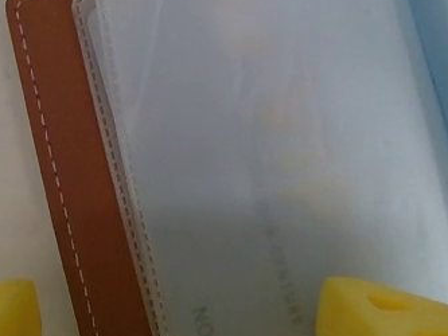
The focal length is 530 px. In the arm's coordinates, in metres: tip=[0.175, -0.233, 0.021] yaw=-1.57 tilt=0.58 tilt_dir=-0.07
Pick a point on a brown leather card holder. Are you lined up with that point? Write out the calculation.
Brown leather card holder: pixel (62, 190)
Where the gripper would land: (178, 304)
Gap right in the image ≈ -0.021 m
Gap up in the image ≈ 0.020 m
Image right, in the arm's axes = (cos(yaw), sin(yaw)) = (cos(-1.57), sin(-1.57)) = (0.001, -1.000)
Image up, in the arm's axes = (-sin(yaw), cos(yaw)) = (1.000, 0.001)
Move = gap right × image right + gap up × image up = -0.021 × (0.001, -1.000) + 0.020 × (1.000, 0.001) = (0.020, 0.021) m
Target = tip + move = (0.175, -0.233) + (0.020, 0.021) = (0.195, -0.212) m
Length of the move = √(0.020² + 0.021²) = 0.029 m
Lined up (within 0.02 m)? 0.029 ≥ 0.02, so no
